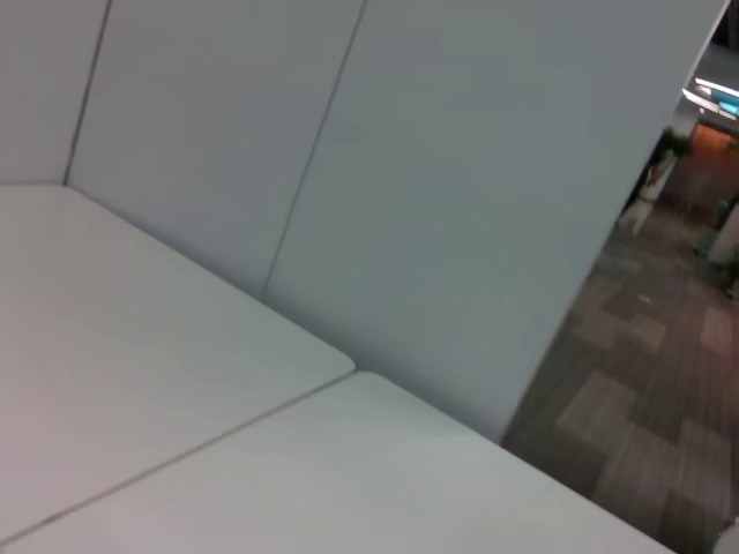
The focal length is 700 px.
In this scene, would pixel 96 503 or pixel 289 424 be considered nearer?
pixel 96 503

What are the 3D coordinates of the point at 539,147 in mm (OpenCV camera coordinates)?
(202, -153, 804)

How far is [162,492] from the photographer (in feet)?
1.860

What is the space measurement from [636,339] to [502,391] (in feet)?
11.334

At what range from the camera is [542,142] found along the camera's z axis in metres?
0.802

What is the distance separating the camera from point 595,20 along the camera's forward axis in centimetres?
75.8

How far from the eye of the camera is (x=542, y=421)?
262.6cm

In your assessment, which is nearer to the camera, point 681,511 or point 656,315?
point 681,511

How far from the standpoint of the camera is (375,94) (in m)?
0.882

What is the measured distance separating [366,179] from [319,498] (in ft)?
1.406

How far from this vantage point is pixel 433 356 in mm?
906

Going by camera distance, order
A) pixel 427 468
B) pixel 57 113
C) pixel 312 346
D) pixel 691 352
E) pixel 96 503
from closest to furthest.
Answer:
pixel 96 503 < pixel 427 468 < pixel 312 346 < pixel 57 113 < pixel 691 352

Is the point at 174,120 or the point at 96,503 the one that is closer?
the point at 96,503

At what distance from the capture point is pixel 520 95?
31.66 inches

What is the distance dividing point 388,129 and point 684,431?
266.7 centimetres

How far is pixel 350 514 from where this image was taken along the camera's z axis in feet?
2.054

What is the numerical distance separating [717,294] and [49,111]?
20.349 feet

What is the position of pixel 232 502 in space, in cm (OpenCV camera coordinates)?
(-10.7, 18.3, 58.5)

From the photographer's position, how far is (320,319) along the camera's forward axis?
3.190ft

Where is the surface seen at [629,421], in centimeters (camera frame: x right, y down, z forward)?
(110.3, 57.9, 292.2)

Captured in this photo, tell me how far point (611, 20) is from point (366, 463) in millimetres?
529

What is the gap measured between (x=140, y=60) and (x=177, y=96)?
0.083 metres

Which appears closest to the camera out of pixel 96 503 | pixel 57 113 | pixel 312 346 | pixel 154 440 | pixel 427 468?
pixel 96 503
